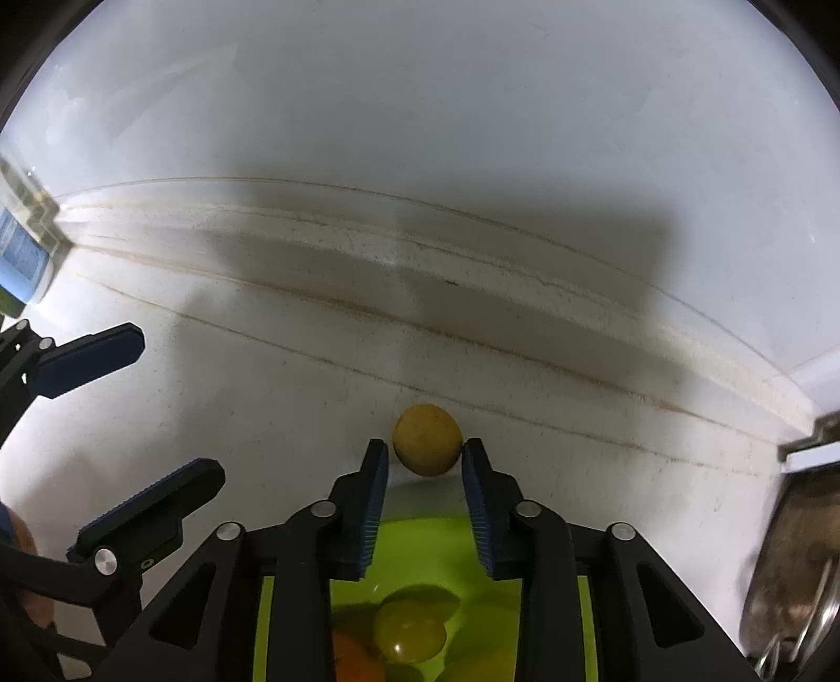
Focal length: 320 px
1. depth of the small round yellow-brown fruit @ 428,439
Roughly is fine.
The camera sees the small round yellow-brown fruit @ 428,439 at a depth of 108 mm.
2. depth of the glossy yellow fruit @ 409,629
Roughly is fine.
The camera sees the glossy yellow fruit @ 409,629 at a depth of 86 mm.
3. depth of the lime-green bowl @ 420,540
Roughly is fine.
The camera sees the lime-green bowl @ 420,540 at a depth of 101 mm.
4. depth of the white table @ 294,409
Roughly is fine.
The camera sees the white table @ 294,409 at a depth of 132 mm.
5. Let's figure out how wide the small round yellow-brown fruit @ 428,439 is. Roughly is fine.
The small round yellow-brown fruit @ 428,439 measures 26 mm across.
